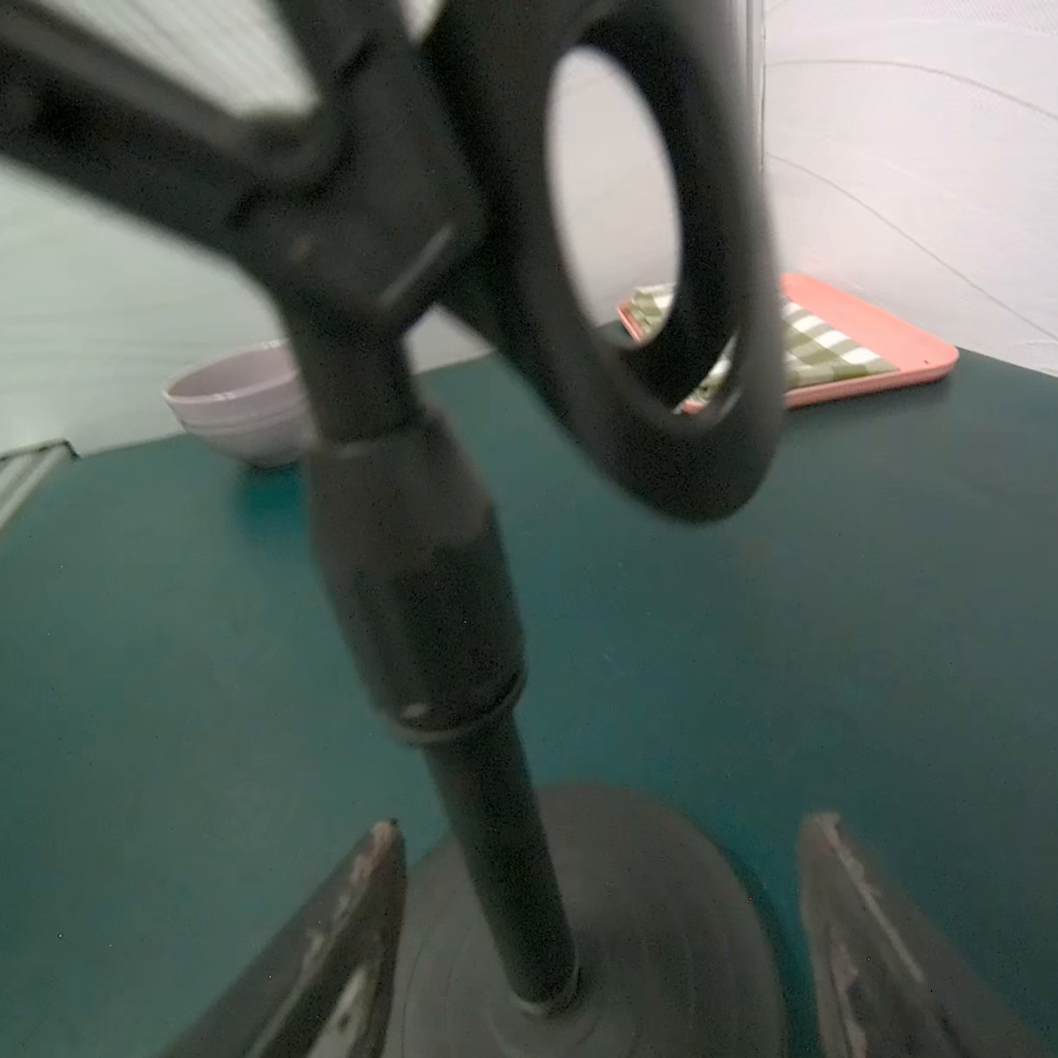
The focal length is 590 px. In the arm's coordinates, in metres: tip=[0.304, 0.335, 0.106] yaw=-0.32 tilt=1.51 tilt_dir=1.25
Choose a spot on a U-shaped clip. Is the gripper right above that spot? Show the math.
U-shaped clip: at (673, 478)
Going straight down, the gripper lands: below the picture
Offset right in the picture ≈ 0.013 m
Offset up in the picture ≈ 0.004 m
Picture right, in the arm's axes = (cos(yaw), sin(yaw)) = (cos(-0.32), sin(-0.32)) = (0.949, -0.315)
Picture up, in the arm's axes = (-sin(yaw), cos(yaw)) = (0.315, 0.949)
Move = offset right · picture right + offset up · picture up = 0.013 · (0.949, -0.315) + 0.004 · (0.315, 0.949) = (0.014, 0.000) m
Goal = tip + move = (0.304, 0.335) + (0.014, 0.000) = (0.318, 0.335) m
Distance to move = √(0.014² + 0.000²) = 0.014 m
Lined up (within 0.02 m)? 0.014 < 0.02, so yes
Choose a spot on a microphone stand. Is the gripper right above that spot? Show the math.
Microphone stand: at (418, 568)
Going straight down, the gripper lands: below the picture
Offset right in the picture ≈ -0.020 m
Offset up in the picture ≈ 0.007 m
Picture right, in the arm's axes = (cos(yaw), sin(yaw)) = (cos(-0.32), sin(-0.32)) = (0.949, -0.315)
Picture up, in the arm's axes = (-sin(yaw), cos(yaw)) = (0.315, 0.949)
Move = offset right · picture right + offset up · picture up = -0.020 · (0.949, -0.315) + 0.007 · (0.315, 0.949) = (-0.017, 0.013) m
Goal = tip + move = (0.304, 0.335) + (-0.017, 0.013) = (0.287, 0.348) m
Distance to move = √((-0.017)² + 0.013²) = 0.021 m
Lined up (within 0.02 m)? 0.021 ≥ 0.02, so no
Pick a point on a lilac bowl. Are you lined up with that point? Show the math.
Lilac bowl: at (237, 403)
Going straight down, the gripper lands: below the picture
Offset right in the picture ≈ -0.256 m
Offset up in the picture ≈ 0.342 m
Picture right, in the arm's axes = (cos(yaw), sin(yaw)) = (cos(-0.32), sin(-0.32)) = (0.949, -0.315)
Picture up, in the arm's axes = (-sin(yaw), cos(yaw)) = (0.315, 0.949)
Move = offset right · picture right + offset up · picture up = -0.256 · (0.949, -0.315) + 0.342 · (0.315, 0.949) = (-0.135, 0.405) m
Goal = tip + move = (0.304, 0.335) + (-0.135, 0.405) = (0.169, 0.740) m
Distance to move = √((-0.135)² + 0.405²) = 0.427 m
Lined up (within 0.02 m)? 0.427 ≥ 0.02, so no
